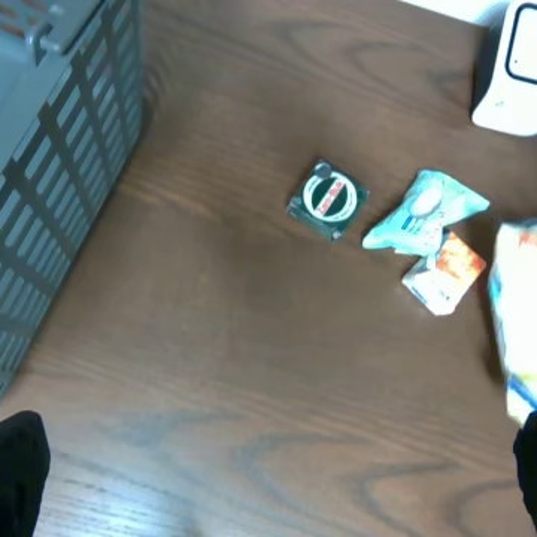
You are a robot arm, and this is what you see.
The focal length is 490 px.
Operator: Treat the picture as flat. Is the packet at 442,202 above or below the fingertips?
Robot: Above.
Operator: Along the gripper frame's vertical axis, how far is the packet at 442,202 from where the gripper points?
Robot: 8.4 cm down.
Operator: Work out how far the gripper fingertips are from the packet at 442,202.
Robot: Approx. 44.5 cm.
